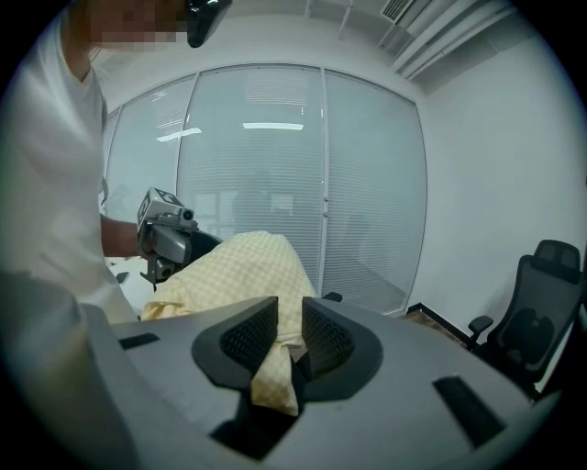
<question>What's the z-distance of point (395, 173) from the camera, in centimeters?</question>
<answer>about 96.6 centimeters</answer>
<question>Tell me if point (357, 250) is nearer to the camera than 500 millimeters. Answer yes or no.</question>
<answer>no</answer>
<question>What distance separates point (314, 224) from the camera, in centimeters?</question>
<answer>about 96.5 centimeters</answer>
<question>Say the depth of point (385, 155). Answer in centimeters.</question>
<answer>about 93.7 centimeters</answer>
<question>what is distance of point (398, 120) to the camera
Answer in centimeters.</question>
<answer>about 89.6 centimeters</answer>
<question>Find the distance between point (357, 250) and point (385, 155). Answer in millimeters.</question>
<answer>about 828 millimeters</answer>
